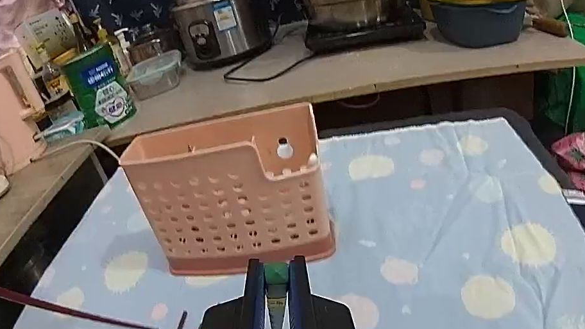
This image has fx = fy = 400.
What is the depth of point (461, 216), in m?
0.388
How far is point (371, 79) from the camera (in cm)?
69.8
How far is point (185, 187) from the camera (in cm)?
35.7
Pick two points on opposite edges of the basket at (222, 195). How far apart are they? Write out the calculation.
Actual size ≈ 15.8 cm
Opposite edges: (214, 120), (239, 271)
Size in the image = √((239 − 214)² + (271 − 120)²) = 153 px
